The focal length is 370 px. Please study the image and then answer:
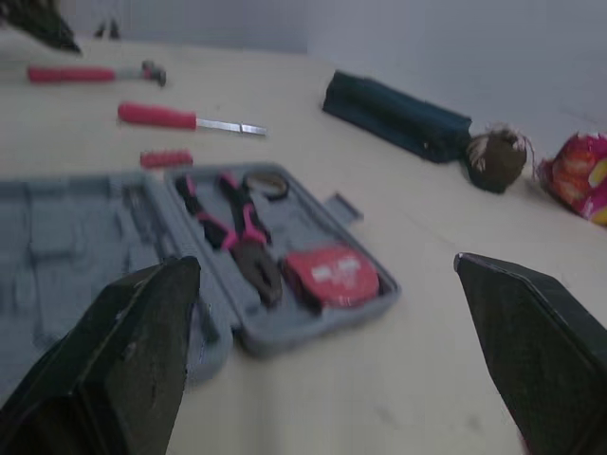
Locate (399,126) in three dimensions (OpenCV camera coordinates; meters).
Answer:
(0.141, -0.152, 0.557)

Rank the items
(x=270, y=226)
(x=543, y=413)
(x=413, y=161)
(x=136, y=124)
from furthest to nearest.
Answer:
1. (x=413, y=161)
2. (x=136, y=124)
3. (x=270, y=226)
4. (x=543, y=413)

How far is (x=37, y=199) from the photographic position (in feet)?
0.861

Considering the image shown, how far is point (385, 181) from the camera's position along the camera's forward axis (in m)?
0.442

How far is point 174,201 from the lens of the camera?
289mm

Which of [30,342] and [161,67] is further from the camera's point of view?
[161,67]

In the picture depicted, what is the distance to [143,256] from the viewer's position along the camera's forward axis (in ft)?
0.764

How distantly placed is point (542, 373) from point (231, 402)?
0.508ft

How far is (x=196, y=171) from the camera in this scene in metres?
0.326

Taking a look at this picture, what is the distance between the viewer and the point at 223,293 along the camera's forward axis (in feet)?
0.734

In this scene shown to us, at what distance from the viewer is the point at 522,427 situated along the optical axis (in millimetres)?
72

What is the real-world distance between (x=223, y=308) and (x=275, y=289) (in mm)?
37

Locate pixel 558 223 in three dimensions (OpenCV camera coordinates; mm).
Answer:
(311, -5, 454)

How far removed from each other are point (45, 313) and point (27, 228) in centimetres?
7.8

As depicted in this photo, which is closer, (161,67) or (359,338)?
(359,338)

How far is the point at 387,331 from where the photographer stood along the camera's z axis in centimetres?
24.7

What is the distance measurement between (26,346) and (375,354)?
18.6cm

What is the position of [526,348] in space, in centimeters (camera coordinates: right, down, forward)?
(4.2, 2.3, 7.0)

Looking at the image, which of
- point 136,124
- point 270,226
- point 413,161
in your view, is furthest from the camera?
point 413,161

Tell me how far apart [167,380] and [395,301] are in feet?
0.724

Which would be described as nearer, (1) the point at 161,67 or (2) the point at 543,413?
(2) the point at 543,413

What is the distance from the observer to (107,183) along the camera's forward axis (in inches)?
11.13

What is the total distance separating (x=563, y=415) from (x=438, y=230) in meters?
0.323
